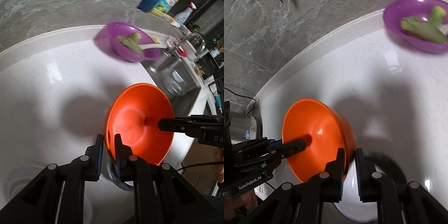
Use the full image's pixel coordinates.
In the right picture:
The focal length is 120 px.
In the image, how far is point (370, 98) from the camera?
0.252 metres

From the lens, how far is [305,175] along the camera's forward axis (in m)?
0.153

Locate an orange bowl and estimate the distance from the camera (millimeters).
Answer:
[316,133], 185 millimeters

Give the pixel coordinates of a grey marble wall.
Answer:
(247,31)

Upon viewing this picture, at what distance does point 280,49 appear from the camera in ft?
1.132

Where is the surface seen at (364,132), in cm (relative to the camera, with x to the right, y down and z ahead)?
(5.6, 4.2, 24.2)

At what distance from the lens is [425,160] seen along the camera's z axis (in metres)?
0.159

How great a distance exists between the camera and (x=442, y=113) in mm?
158

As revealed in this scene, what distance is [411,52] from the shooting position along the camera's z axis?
21.9 cm

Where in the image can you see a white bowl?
(358, 198)

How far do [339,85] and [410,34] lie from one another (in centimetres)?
20.9

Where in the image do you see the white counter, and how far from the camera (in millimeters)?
(418,93), 195 millimeters

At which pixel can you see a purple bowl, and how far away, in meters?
[424, 43], 0.137 meters

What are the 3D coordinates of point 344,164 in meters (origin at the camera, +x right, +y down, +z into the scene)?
(0.006, 0.046, 0.100)

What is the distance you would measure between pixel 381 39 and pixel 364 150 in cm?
28.7

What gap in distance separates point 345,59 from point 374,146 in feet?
0.802

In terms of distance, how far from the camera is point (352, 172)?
22.9 cm

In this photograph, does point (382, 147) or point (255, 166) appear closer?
point (255, 166)

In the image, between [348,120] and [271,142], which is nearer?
[271,142]

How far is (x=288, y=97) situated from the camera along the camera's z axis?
44.6 cm

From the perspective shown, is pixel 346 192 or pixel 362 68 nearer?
pixel 346 192

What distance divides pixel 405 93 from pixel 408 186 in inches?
7.69
